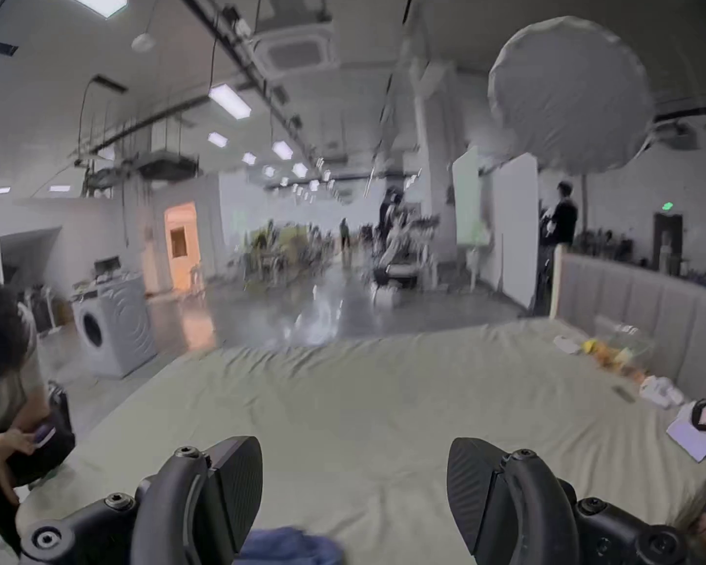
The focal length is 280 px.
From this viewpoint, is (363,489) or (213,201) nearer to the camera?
(363,489)

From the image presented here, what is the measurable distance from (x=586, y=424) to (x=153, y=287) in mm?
8353

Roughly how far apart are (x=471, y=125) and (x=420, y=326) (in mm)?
5688

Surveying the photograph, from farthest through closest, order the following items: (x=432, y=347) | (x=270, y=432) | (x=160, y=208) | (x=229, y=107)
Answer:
(x=160, y=208)
(x=229, y=107)
(x=432, y=347)
(x=270, y=432)

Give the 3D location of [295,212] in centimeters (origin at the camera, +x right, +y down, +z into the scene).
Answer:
(-157.8, -197.1, 750.5)

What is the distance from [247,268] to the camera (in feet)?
21.686

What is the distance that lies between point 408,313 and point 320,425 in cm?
256.3

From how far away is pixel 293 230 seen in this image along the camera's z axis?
22.827 ft

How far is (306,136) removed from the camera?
7.523 metres

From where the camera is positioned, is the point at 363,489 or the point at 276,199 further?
the point at 276,199

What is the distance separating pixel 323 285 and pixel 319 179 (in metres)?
3.909

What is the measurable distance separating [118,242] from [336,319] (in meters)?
6.716

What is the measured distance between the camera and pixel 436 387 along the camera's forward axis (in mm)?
782

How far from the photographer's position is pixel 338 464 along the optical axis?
508mm

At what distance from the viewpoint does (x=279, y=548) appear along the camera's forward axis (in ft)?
0.870

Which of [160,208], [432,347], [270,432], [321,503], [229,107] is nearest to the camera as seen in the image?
[321,503]

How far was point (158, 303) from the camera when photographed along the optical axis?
520.4cm

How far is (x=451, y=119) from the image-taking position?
5.664 meters

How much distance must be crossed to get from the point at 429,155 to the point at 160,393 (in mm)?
6449

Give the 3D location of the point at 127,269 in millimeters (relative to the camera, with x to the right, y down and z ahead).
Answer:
(-5992, -535, 5871)

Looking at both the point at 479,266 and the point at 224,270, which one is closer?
the point at 479,266

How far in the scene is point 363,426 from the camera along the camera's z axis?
0.634 meters

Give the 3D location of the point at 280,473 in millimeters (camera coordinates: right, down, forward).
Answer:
(-159, 401, 484)
